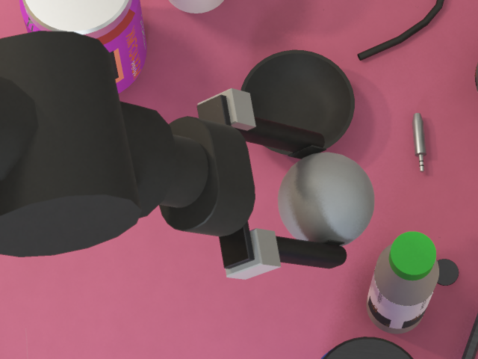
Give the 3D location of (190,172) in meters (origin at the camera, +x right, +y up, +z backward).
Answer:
(-0.029, 0.004, -0.868)

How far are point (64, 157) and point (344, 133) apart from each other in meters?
0.383

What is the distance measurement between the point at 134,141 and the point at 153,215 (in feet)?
0.968

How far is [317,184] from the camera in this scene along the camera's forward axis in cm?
97.9

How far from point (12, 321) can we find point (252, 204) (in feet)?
0.860

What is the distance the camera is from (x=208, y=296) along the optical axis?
1.082 meters

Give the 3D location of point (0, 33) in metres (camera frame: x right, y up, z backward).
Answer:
(-0.189, 0.116, -1.160)

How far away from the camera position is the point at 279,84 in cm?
113.6

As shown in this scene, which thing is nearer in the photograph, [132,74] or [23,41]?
[23,41]

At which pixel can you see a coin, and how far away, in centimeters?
(447, 272), 108.5 centimeters

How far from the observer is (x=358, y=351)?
0.912 metres

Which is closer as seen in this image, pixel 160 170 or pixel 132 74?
pixel 160 170

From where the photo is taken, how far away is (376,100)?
44.76 inches

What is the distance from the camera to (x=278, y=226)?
3.612 ft

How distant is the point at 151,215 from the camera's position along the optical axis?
110.5cm

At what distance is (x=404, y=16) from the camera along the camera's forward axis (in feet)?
3.814

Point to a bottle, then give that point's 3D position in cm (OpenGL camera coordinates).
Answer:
(402,283), at (10.9, -6.9, -97.5)

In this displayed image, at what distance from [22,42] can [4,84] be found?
29 millimetres
